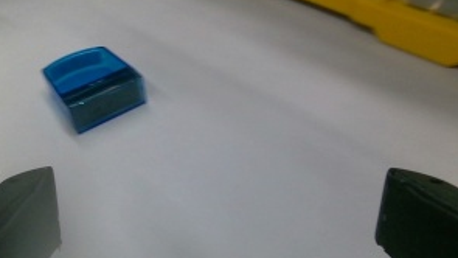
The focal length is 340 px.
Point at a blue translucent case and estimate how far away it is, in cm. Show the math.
Location: (95, 83)
Opposite edges: (63, 99), (131, 66)
Span in the image = √((131 - 63)² + (99 - 66)²) = 76 px
Physical span ≈ 4.7 cm
Depth = focal length · physical span / span in the image = 340 · 4.7 / 76 = 21.0 cm
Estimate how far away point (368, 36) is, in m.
0.267
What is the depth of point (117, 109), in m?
0.214
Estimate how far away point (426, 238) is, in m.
0.076
